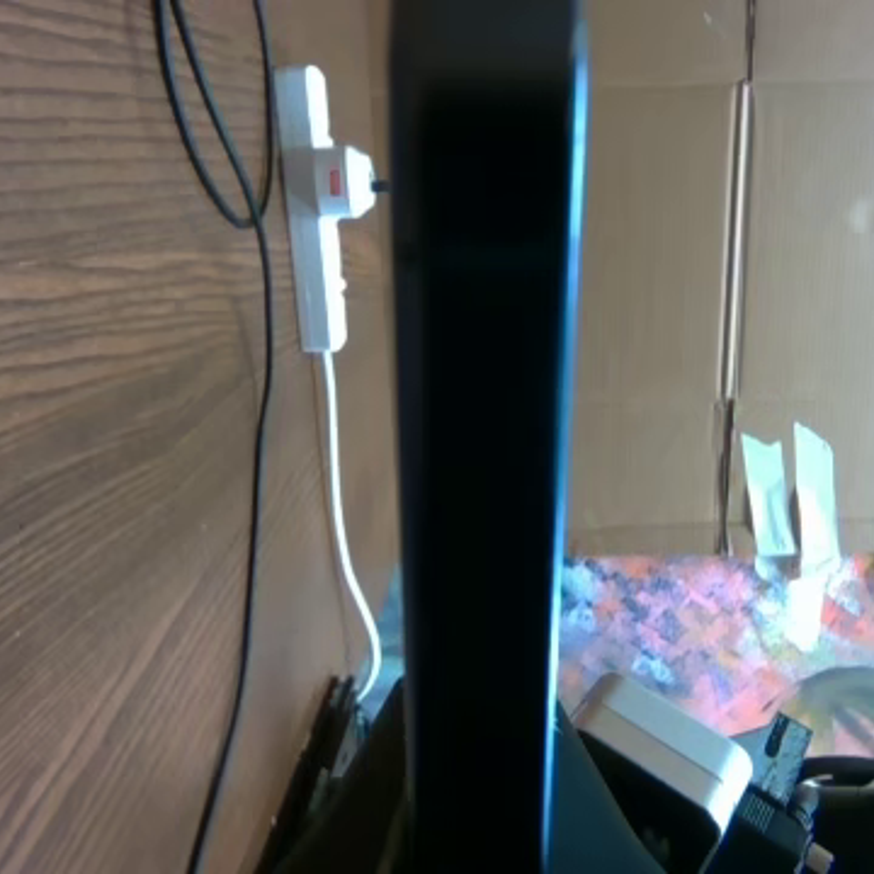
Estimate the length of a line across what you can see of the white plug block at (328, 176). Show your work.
Physical span ≈ 20.0 cm
Opposite edges: (316, 69), (346, 337)
Span in the image = sqrt((346 - 316)^2 + (337 - 69)^2) = 270 px
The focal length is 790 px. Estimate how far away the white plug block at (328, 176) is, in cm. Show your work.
Distance = focal length * physical span / span in the image = 790 * 20.0 / 270 = 58.5 cm
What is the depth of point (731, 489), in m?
1.049
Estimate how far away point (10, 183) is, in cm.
25.7
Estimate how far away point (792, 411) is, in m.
1.015
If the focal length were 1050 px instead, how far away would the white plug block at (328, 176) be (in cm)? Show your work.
Distance = focal length * physical span / span in the image = 1050 * 20.0 / 270 = 77.8 cm
